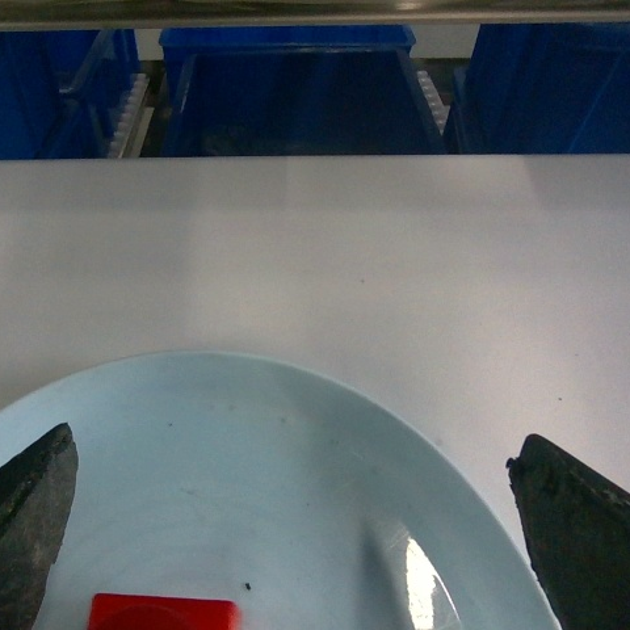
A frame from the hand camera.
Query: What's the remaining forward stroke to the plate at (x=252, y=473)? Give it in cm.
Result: Around 4.0 centimetres.
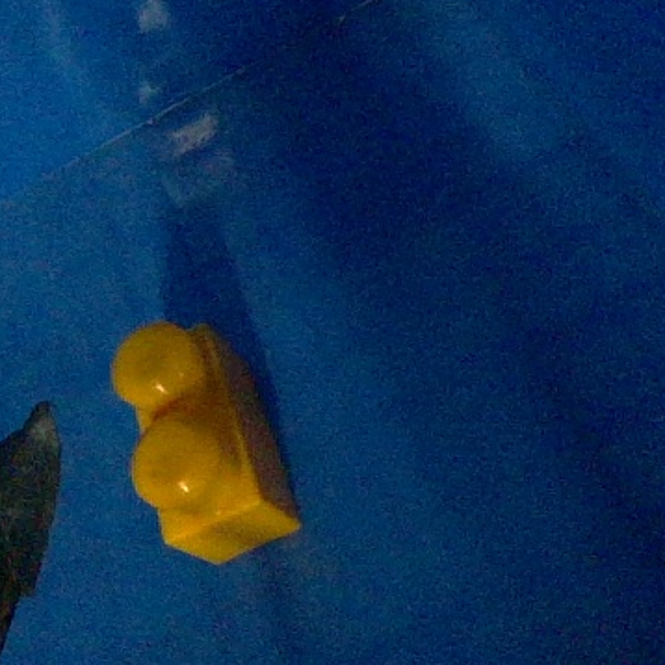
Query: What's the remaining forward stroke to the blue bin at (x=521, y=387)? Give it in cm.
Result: Around 12.4 centimetres.
